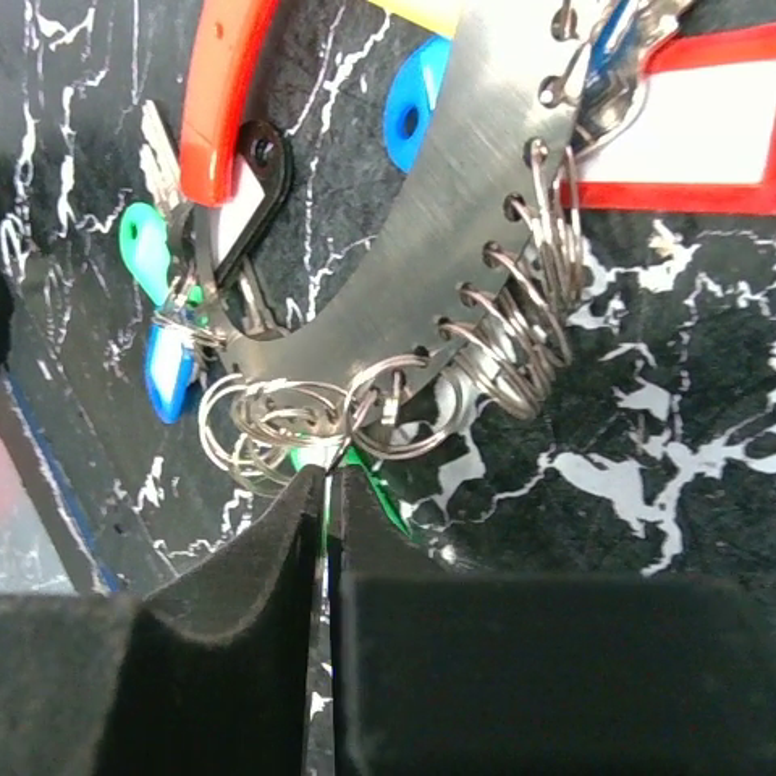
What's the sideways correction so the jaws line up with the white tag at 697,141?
51 mm right
